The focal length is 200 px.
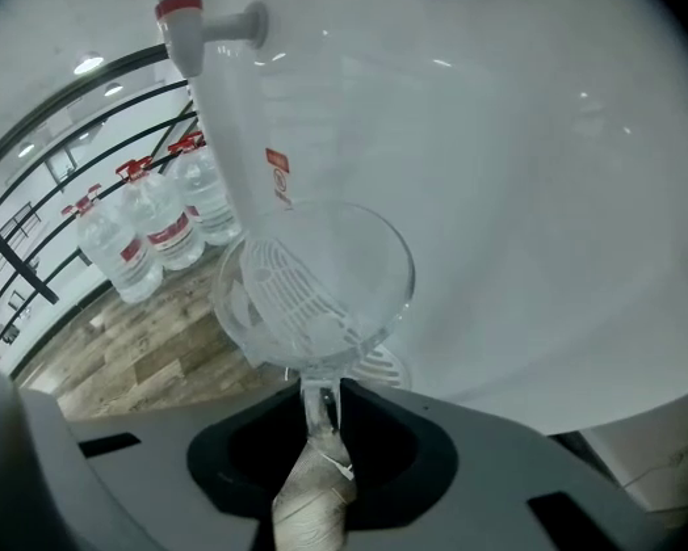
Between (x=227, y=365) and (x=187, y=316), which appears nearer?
(x=227, y=365)

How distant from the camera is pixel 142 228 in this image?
0.582m

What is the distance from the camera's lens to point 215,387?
0.477 metres

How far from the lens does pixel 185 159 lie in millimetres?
622

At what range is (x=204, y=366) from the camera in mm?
516

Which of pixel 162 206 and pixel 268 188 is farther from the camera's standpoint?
pixel 162 206

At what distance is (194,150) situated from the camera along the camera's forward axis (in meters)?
0.621

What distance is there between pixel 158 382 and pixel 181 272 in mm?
538

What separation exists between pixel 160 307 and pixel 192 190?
1.776 ft

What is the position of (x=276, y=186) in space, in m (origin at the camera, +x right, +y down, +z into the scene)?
(-0.048, -0.065, 0.133)

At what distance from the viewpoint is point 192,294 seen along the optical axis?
27.83 inches

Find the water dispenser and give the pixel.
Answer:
(529, 183)

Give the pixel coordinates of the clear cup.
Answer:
(319, 291)

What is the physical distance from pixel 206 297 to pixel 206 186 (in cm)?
49.0

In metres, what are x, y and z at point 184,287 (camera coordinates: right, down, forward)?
(-0.715, 0.052, 0.727)

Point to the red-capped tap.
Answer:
[193,20]

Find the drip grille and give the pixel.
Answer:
[394,370]

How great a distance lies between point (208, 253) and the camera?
0.863 meters

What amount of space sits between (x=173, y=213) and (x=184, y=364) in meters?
0.632

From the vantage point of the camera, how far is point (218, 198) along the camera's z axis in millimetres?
777

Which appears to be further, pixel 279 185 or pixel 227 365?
pixel 227 365
